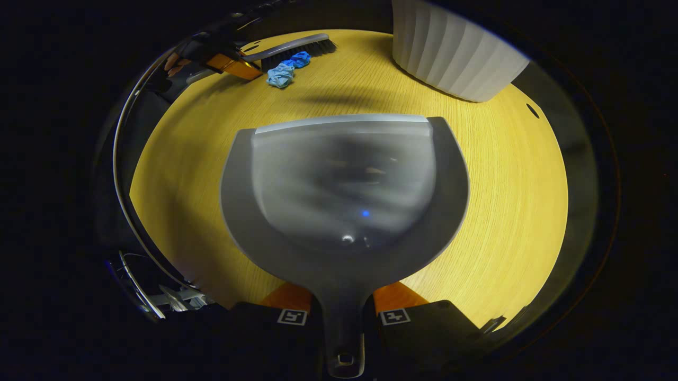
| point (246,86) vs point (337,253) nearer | point (337,253) |
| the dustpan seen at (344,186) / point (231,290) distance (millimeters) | 188 |
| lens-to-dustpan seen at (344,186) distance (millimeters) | 150 |
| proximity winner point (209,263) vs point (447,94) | point (209,263) |
